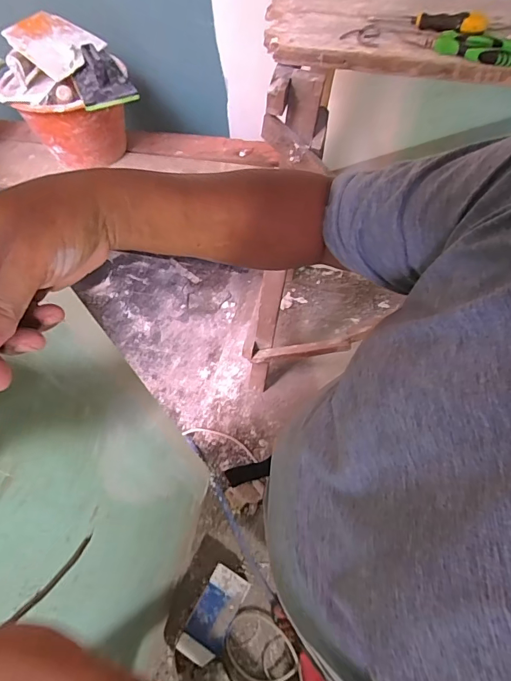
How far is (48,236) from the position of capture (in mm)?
233

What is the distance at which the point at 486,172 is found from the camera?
0.264m

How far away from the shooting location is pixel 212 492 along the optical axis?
54.19 inches

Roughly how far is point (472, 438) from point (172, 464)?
0.821m

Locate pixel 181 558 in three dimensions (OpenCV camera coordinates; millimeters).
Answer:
(-212, 616, 1214)

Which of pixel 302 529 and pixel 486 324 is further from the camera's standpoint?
pixel 302 529

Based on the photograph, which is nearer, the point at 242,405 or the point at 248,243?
the point at 248,243

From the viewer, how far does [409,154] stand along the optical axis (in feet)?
3.894

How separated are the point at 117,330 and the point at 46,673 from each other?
5.749 ft

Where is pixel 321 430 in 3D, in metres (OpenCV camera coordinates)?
(0.058, 0.078, 0.370)

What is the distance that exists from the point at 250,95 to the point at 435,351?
4.007ft

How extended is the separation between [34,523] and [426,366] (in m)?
0.429

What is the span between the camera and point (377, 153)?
121.6 cm

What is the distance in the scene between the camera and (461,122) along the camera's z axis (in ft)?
3.544

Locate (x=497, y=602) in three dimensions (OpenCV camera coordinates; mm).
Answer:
(105, 113, 186)

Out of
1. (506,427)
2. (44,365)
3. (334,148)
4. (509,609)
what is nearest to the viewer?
(509,609)

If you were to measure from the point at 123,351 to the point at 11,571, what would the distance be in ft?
4.695

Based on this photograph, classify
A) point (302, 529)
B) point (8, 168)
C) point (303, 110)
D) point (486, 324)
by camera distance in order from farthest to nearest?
point (8, 168) → point (303, 110) → point (302, 529) → point (486, 324)

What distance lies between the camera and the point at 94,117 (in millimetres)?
917

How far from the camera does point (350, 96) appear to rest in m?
1.030

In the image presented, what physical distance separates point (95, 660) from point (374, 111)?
123.6cm

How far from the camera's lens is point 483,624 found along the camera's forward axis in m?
0.190

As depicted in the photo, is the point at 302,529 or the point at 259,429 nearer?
the point at 302,529
